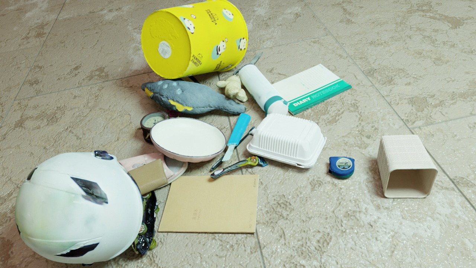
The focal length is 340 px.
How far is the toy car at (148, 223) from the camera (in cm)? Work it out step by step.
Opposite edges: (153, 191), (140, 255)
Real size parallel to the image plane ≈ 13.9 cm
Size in the image = √((153 − 140)² + (255 − 191)²) = 65 px
Distance = focal length × real size ÷ size in the image = 340 × 13.9 ÷ 65 = 72.7 cm
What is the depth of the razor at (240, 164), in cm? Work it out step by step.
Opposite edges: (210, 175), (266, 161)
Real size parallel to the image plane ≈ 13.7 cm
Size in the image = √((266 − 210)² + (175 − 161)²) = 58 px
Distance = focal length × real size ÷ size in the image = 340 × 13.7 ÷ 58 = 80.3 cm
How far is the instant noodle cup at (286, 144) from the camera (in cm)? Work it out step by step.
Opposite edges: (253, 129), (322, 148)
Real size parallel to the image plane ≈ 17.5 cm
Size in the image = √((322 − 253)² + (148 − 129)²) = 72 px
Distance = focal length × real size ÷ size in the image = 340 × 17.5 ÷ 72 = 82.6 cm
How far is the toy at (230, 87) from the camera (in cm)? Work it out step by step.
Opposite edges: (232, 75), (244, 102)
Real size parallel to the image plane ≈ 8.6 cm
Size in the image = √((244 − 232)² + (102 − 75)²) = 30 px
Distance = focal length × real size ÷ size in the image = 340 × 8.6 ÷ 30 = 97.5 cm
